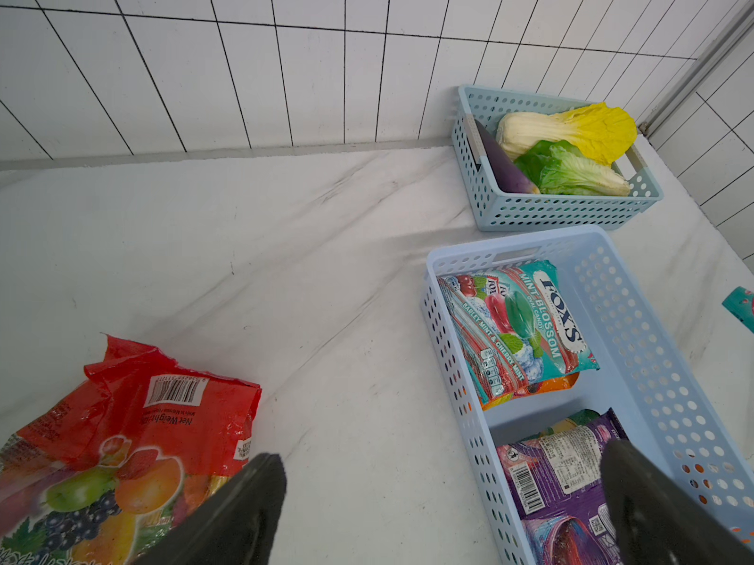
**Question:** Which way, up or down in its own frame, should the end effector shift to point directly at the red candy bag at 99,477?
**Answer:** down

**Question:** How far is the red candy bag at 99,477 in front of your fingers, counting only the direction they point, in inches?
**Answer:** 2.7 in

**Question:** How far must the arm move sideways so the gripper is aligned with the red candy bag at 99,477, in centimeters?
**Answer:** left 21.3 cm

